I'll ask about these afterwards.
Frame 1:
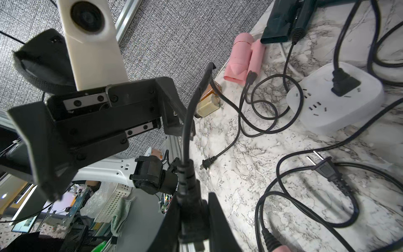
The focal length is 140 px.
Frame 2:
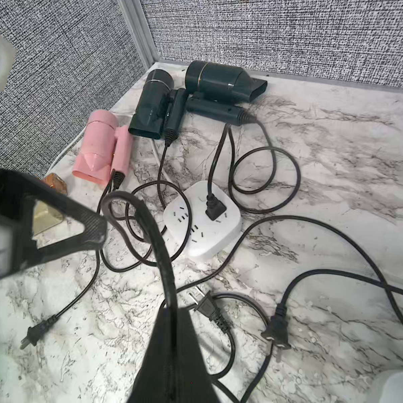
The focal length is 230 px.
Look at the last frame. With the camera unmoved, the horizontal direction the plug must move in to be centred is right.
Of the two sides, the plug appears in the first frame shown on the right.
